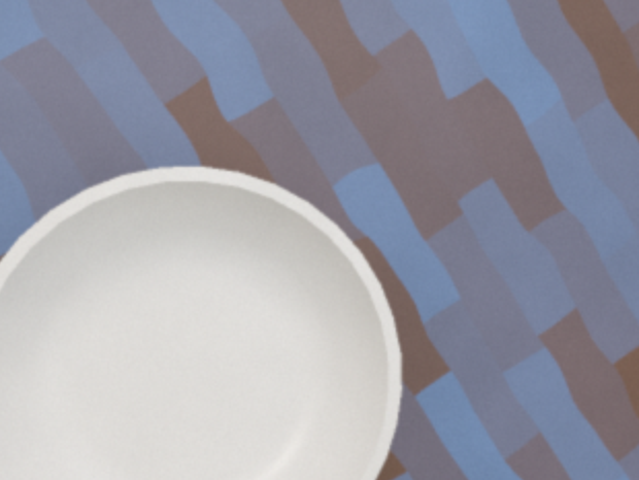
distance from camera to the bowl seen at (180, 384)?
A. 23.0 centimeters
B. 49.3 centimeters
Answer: A. 23.0 centimeters
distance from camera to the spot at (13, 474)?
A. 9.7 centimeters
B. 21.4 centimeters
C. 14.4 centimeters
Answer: B. 21.4 centimeters
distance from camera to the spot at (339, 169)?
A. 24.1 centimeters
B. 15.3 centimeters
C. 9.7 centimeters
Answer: A. 24.1 centimeters
